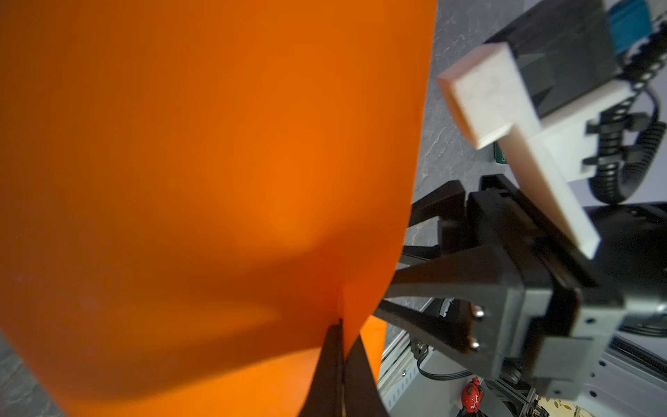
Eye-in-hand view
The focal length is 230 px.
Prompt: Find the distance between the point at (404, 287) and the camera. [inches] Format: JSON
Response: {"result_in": 5}

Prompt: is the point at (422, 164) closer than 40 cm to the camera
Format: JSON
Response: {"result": true}

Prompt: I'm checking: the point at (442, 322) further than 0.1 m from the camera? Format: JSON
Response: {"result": true}

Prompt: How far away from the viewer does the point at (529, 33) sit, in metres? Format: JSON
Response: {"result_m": 0.08}

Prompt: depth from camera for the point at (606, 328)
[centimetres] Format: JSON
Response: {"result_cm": 8}

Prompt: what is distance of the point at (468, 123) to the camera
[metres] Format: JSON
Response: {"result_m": 0.09}

